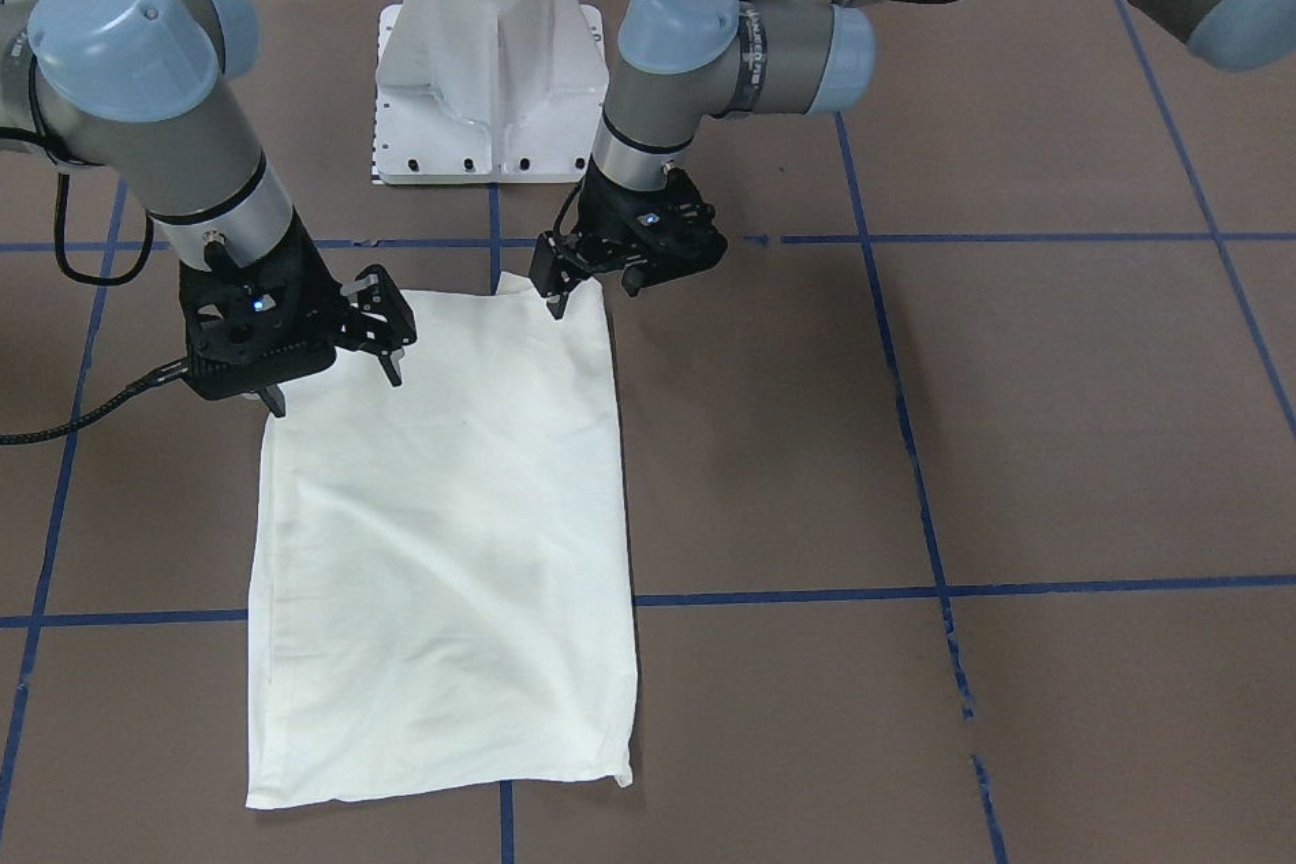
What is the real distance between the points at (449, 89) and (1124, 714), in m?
0.905
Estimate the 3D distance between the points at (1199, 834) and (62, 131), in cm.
96.1
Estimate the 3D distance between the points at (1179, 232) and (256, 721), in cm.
109.4
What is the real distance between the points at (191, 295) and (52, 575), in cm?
40.0
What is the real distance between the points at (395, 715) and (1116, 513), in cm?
69.5
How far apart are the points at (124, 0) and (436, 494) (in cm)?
49.4
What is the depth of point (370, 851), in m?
0.749
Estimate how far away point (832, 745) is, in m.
0.796
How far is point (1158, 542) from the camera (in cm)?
88.9
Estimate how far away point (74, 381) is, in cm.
91.0
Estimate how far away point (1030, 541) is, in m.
0.885
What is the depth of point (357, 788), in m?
0.752
